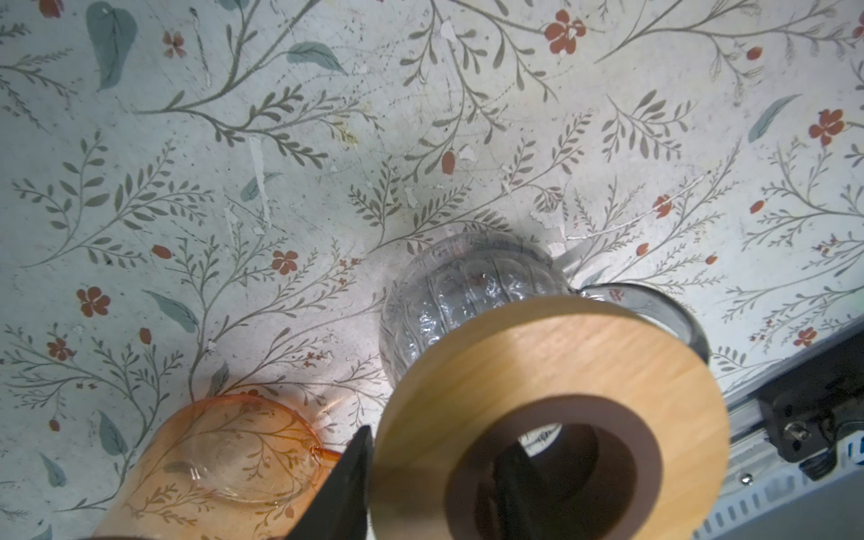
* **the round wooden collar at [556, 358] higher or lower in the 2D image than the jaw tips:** higher
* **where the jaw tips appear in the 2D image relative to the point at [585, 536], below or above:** above
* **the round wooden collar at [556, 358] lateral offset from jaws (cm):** right by 3
